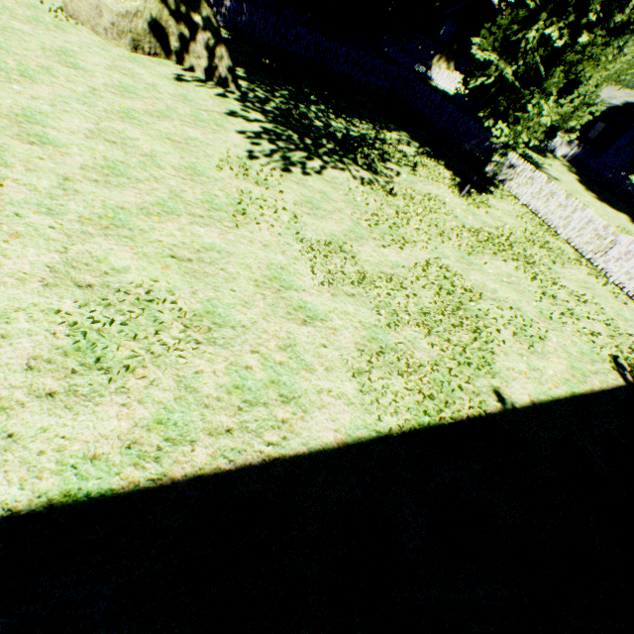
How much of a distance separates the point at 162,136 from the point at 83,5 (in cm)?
660

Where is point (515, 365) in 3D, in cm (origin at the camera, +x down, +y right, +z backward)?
(94, 389, -621)

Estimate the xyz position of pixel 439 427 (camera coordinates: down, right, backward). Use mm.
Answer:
(1594, 1765, -4574)

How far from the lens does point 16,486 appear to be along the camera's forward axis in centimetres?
264

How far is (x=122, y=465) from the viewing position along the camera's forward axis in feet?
9.78

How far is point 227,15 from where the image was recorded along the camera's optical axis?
15914 mm

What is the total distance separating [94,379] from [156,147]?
5.59m

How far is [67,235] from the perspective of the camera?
4480mm

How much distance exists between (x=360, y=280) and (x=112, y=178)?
482 centimetres

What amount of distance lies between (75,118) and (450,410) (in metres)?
8.97

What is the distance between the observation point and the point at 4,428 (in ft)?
9.37

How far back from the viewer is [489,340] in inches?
252

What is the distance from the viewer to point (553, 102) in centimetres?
910

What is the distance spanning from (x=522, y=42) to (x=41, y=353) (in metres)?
12.4

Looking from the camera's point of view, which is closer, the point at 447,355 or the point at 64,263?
the point at 64,263

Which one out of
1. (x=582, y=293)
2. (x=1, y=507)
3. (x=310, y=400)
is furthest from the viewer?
(x=582, y=293)

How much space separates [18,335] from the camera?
3.40 metres

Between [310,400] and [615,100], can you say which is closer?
[310,400]

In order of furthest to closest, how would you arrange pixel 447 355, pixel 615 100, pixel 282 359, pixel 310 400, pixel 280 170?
pixel 615 100 > pixel 280 170 > pixel 447 355 > pixel 282 359 > pixel 310 400

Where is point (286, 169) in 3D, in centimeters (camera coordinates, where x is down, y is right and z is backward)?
(-392, -80, -845)

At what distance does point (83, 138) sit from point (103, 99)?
2.06 metres

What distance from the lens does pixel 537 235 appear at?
39.5 ft

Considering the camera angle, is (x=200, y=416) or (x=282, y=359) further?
(x=282, y=359)
